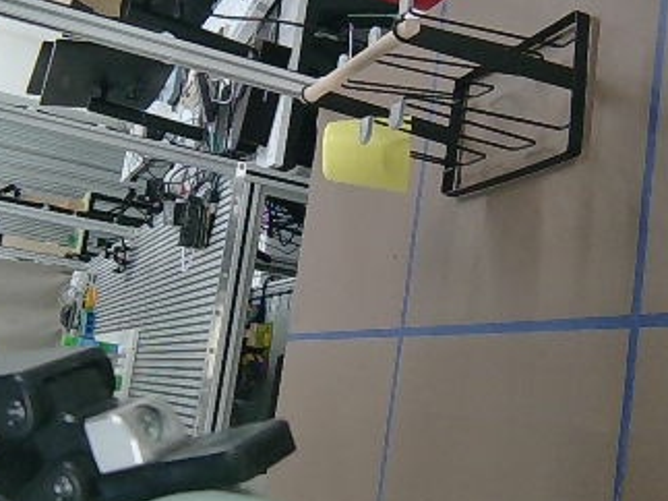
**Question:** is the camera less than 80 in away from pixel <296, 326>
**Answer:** yes

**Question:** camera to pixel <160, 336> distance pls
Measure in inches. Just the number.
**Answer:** 95.6

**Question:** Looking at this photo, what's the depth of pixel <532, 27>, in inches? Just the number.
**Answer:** 36.4

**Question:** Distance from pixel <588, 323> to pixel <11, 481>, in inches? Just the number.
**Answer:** 20.7

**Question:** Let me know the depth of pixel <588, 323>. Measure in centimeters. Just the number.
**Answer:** 75.3

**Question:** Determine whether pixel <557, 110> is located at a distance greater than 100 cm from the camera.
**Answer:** no

